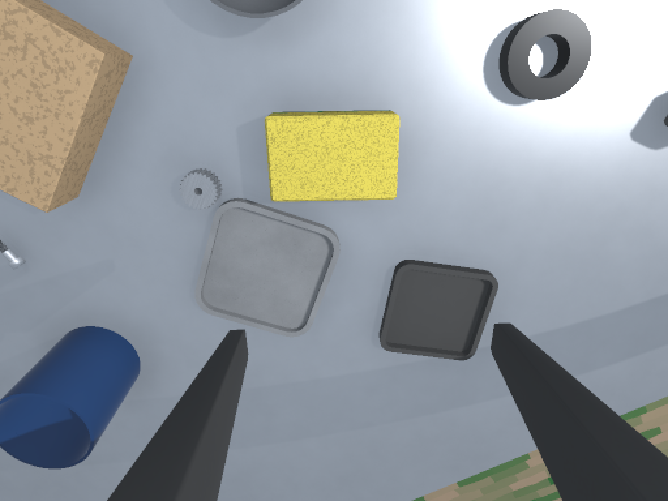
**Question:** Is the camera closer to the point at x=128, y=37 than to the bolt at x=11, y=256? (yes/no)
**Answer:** Yes.

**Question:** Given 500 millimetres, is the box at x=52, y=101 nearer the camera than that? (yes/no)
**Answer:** Yes.

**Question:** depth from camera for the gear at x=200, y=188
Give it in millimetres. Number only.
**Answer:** 389

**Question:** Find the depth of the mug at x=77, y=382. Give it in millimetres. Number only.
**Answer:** 381

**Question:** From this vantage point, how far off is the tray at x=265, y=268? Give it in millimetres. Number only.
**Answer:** 420

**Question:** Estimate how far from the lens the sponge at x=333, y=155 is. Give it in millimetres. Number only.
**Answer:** 340

